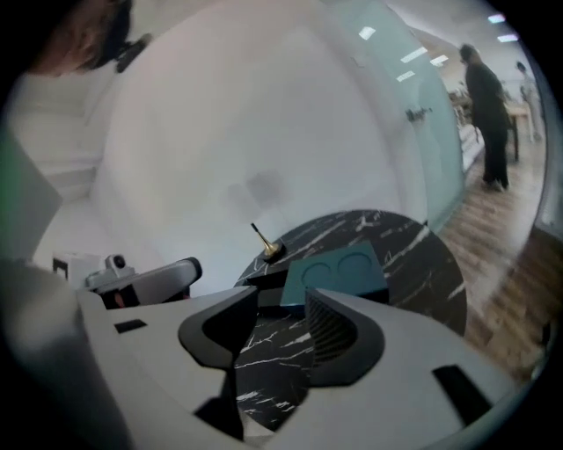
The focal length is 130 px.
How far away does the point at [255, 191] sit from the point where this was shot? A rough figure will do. around 70 cm
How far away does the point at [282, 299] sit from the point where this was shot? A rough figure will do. around 31 cm
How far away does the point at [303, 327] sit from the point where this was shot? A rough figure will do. around 28 cm
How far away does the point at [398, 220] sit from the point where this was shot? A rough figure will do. around 37 cm
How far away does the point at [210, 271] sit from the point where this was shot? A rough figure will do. around 85 cm
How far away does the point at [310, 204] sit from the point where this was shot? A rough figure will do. around 73 cm
